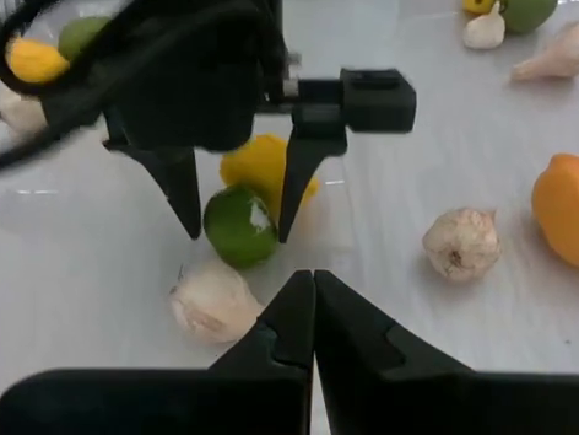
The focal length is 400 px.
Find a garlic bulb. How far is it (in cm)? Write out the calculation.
Location: (572, 52)
Edges: (547, 47), (571, 76)
Span in pixels = √((571 − 547)² + (76 − 47)²) = 38 px
Real span ≈ 3.3 cm
Distance from the camera = focal length × real span ÷ span in pixels = 400 × 3.3 ÷ 38 = 34.7 cm
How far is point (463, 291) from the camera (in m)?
0.239
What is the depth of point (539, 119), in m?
0.324
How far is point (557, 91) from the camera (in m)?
0.343
